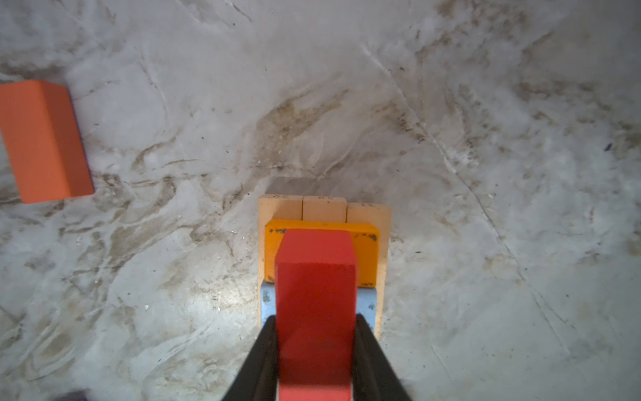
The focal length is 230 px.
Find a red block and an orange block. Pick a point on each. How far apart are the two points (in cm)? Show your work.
Red block: pixel (317, 270), depth ≈ 7.8 cm
Orange block: pixel (52, 174), depth ≈ 12.5 cm
Offset in the image plane ≈ 15.2 cm
Depth offset = 12.5 - 7.8 = 4.7 cm
Straight-line distance = √(offset in the image plane² + depth offset²) = √(15.2² + 4.7²) = 15.9 cm
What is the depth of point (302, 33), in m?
0.125
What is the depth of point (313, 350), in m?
0.082
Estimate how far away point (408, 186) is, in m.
0.136
